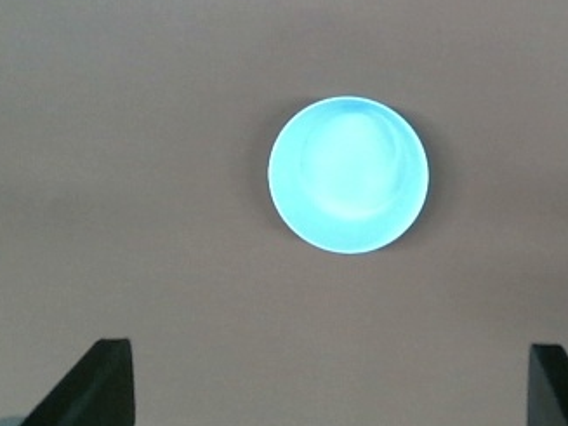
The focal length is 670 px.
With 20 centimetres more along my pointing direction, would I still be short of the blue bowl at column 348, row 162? yes
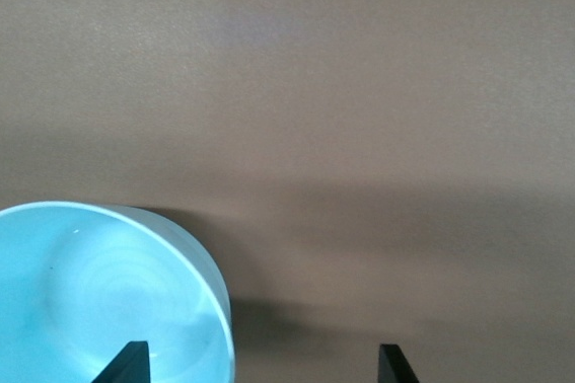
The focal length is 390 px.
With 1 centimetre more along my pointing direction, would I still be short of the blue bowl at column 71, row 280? yes
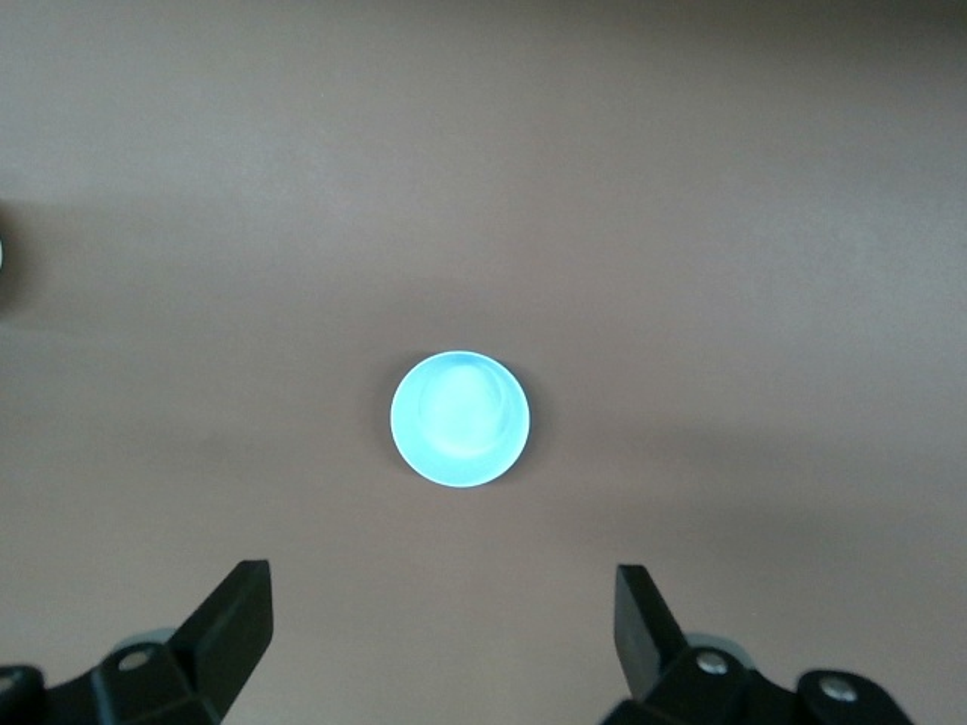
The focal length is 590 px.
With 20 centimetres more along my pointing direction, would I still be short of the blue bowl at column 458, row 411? yes
